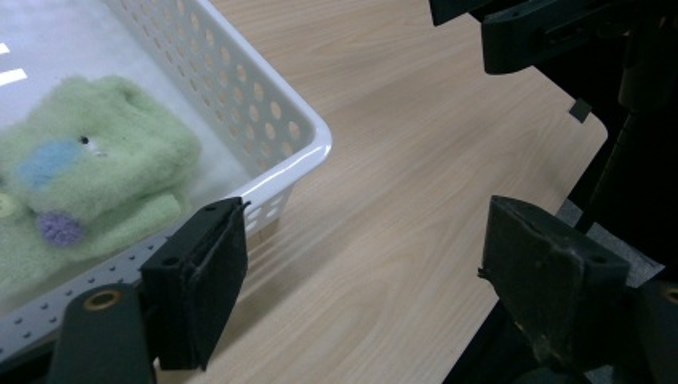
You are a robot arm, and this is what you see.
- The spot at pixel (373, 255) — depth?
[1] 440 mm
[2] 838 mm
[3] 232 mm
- 3
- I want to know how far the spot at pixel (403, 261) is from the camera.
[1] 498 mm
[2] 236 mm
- 2
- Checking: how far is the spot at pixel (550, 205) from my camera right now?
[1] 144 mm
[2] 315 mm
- 2
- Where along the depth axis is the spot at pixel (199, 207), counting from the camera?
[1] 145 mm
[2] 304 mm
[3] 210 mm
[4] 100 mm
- 3
